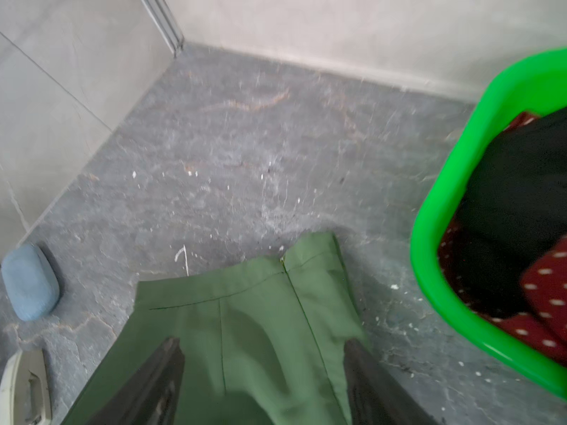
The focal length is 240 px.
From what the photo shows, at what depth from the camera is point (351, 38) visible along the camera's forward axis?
0.376 metres

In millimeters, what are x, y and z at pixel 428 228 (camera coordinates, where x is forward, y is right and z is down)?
(200, 115, 12)

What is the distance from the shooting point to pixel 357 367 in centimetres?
8.3

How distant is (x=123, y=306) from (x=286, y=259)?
0.838 ft

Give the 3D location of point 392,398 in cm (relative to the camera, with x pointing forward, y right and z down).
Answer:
(6.7, 2.9, 4.7)

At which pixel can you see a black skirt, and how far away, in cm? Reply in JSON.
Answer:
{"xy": [543, 184], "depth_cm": 20.1}

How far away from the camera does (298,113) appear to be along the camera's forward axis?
40.2cm

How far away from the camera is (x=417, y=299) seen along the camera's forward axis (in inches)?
10.54

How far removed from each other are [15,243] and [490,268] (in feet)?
2.712

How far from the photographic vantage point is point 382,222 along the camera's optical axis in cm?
30.6

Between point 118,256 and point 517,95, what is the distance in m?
0.535

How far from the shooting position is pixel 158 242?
36.7 centimetres

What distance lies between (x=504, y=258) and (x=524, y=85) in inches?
5.94

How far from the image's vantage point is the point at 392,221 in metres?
0.304

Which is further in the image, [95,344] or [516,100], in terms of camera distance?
[95,344]

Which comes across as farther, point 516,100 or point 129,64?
point 129,64

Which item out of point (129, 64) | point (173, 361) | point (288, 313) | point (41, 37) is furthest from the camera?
point (129, 64)

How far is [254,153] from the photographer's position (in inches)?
15.38
